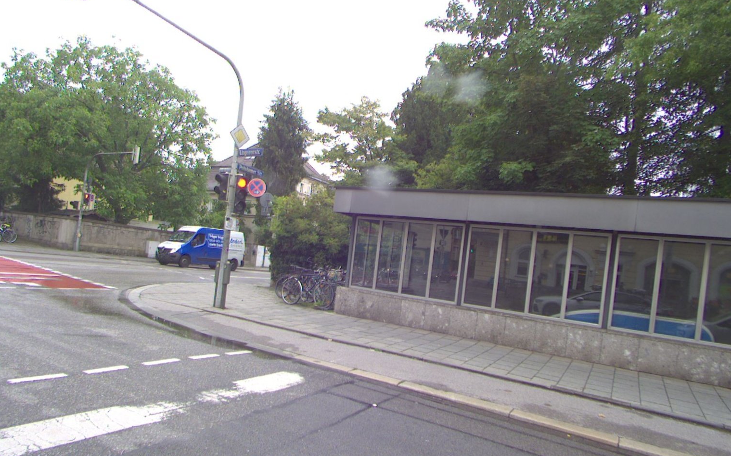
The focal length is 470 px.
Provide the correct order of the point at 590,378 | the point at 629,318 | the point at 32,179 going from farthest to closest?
the point at 32,179, the point at 629,318, the point at 590,378

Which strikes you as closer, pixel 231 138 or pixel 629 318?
pixel 629 318

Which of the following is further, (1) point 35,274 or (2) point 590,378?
(1) point 35,274

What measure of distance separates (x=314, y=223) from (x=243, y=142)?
795 cm

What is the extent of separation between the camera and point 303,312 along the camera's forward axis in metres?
11.6

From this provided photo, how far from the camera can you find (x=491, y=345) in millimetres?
9652

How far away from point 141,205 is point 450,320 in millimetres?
26621

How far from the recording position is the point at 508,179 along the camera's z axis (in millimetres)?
12118

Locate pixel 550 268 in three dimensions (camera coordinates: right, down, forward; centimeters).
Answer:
(510, 109, 1332)

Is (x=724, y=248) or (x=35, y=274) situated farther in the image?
(x=35, y=274)

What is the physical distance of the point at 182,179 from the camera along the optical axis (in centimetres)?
3290

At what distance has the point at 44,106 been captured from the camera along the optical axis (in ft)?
77.0

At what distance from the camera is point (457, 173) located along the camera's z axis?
1435cm

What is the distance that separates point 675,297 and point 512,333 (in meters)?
5.03

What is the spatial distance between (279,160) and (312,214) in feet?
100

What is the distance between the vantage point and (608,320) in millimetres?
9023

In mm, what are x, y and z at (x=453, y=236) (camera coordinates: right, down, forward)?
(2693, 272, 14773)

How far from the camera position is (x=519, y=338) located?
9.69 metres

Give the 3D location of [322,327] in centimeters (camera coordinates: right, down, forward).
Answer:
(-90, 199, 973)

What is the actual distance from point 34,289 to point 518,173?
1127 cm

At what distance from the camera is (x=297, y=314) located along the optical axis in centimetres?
1127

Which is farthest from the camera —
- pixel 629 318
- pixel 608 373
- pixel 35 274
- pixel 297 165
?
pixel 297 165

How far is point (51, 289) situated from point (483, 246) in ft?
37.5
